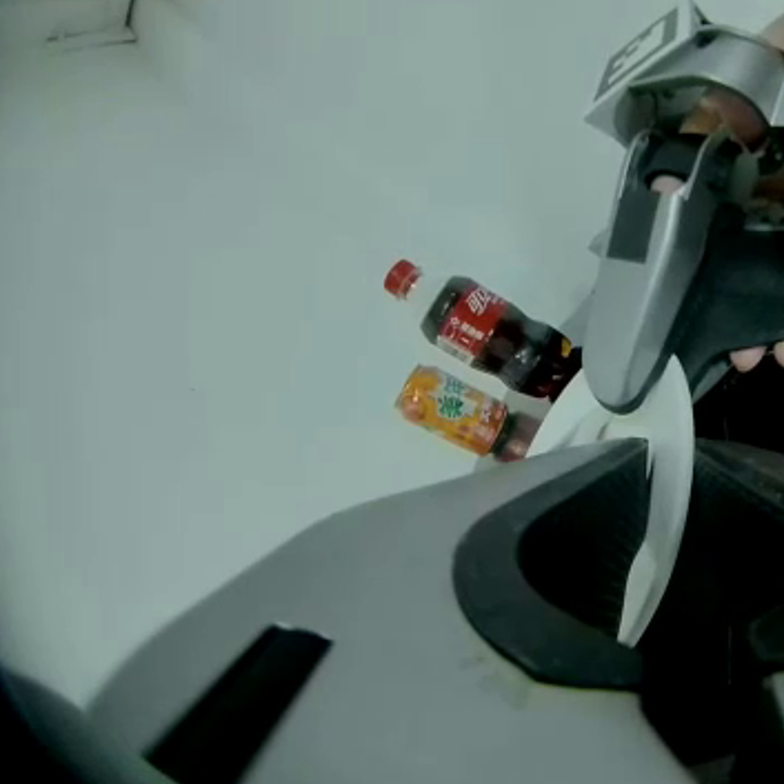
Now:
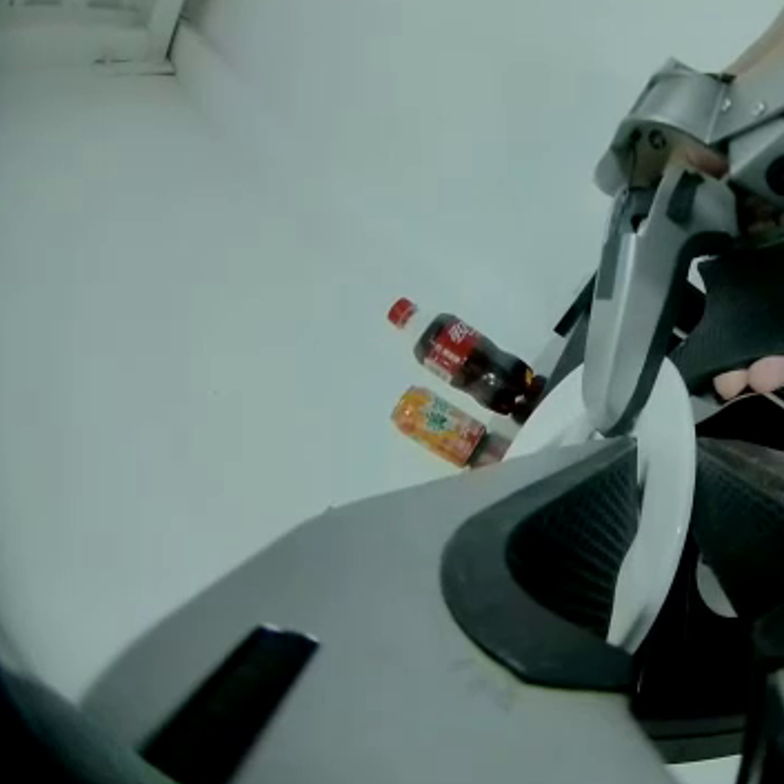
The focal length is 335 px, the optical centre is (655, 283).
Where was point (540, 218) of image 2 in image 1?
[549, 163]
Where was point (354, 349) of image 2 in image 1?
[344, 322]
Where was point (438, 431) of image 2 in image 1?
[454, 418]
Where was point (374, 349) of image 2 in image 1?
[367, 320]
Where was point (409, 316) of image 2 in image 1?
[412, 282]
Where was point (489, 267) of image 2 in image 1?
[491, 220]
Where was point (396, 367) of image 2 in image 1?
[394, 338]
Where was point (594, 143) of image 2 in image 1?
[610, 76]
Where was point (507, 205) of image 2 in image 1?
[510, 149]
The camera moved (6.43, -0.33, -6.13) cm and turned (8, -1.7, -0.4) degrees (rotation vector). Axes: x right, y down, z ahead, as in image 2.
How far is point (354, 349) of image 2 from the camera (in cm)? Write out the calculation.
Same point in image 1: (344, 322)
Lens distortion: too large to triangulate
Estimated depth ≈ 49.0 cm
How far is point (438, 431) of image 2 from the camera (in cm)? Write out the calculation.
Same point in image 1: (454, 418)
Lens distortion: too large to triangulate
Estimated depth ≈ 34.0 cm
